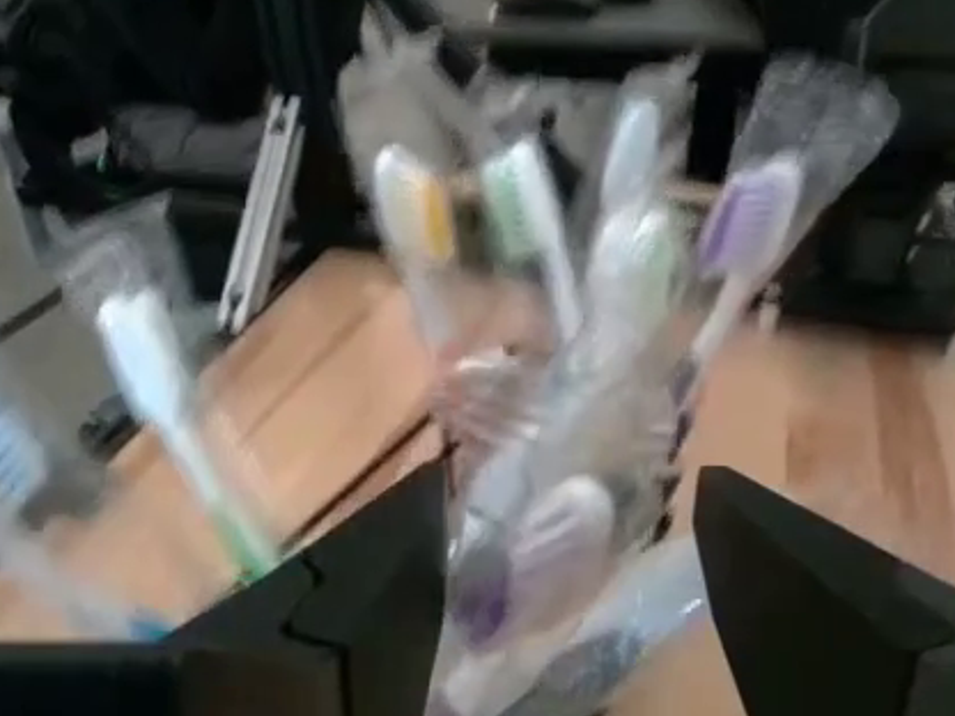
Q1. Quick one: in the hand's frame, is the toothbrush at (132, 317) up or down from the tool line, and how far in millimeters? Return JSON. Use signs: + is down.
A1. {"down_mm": -10}

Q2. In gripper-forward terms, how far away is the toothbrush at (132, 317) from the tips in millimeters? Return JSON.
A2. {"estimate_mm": 56}

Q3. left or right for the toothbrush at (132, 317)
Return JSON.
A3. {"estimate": "left"}

